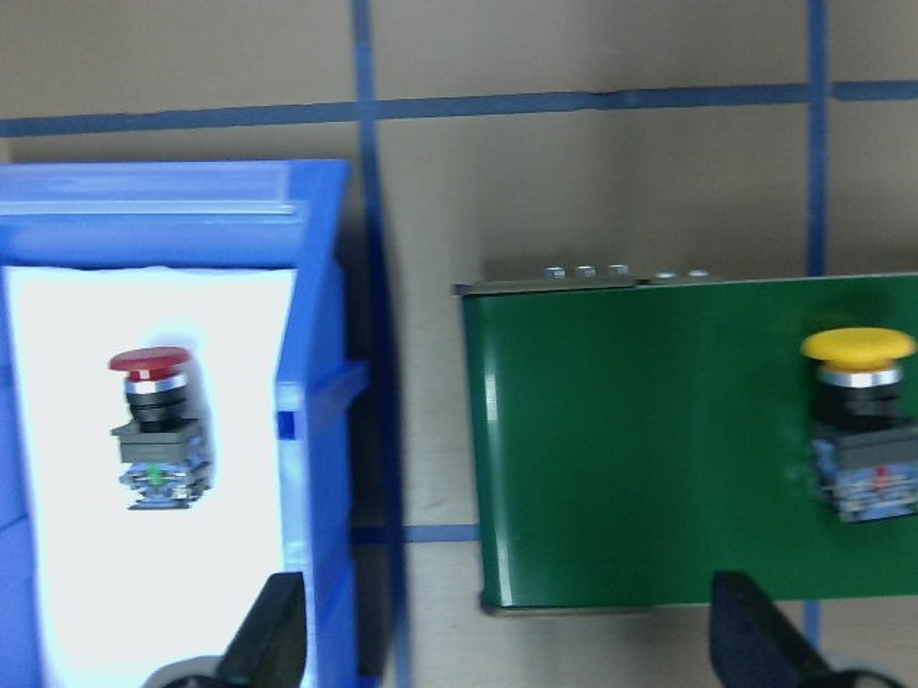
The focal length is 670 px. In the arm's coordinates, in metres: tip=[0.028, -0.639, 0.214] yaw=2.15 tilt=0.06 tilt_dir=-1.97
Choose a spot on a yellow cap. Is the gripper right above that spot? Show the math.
Yellow cap: pixel (849, 350)
Spot straight below the gripper: (502, 448)
Error right in the image ≈ 0.148 m
Error up in the image ≈ 0.044 m
Image right, in the arm's axes = (cos(yaw), sin(yaw)) = (cos(2.15), sin(2.15)) = (-0.547, 0.837)
Image up, in the arm's axes = (-sin(yaw), cos(yaw)) = (-0.837, -0.547)
Move = error right × image right + error up × image up = 0.148 × (-0.547, 0.837) + 0.044 × (-0.837, -0.547) = (-0.118, 0.100) m
Goal = tip + move = (0.028, -0.639) + (-0.118, 0.100) = (-0.090, -0.539) m
Length of the move = √((-0.118)² + 0.100²) = 0.155 m
Lined up (within 0.02 m)? 0.155 ≥ 0.02, so no
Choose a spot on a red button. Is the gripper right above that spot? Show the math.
Red button: pixel (158, 361)
Spot straight below the gripper: (502, 448)
Error right in the image ≈ -0.163 m
Error up in the image ≈ 0.043 m
Image right, in the arm's axes = (cos(yaw), sin(yaw)) = (cos(2.15), sin(2.15)) = (-0.547, 0.837)
Image up, in the arm's axes = (-sin(yaw), cos(yaw)) = (-0.837, -0.547)
Move = error right × image right + error up × image up = -0.163 × (-0.547, 0.837) + 0.043 × (-0.837, -0.547) = (0.053, -0.160) m
Goal = tip + move = (0.028, -0.639) + (0.053, -0.160) = (0.081, -0.799) m
Length of the move = √(0.053² + (-0.160)²) = 0.169 m
Lined up (within 0.02 m)? 0.169 ≥ 0.02, so no
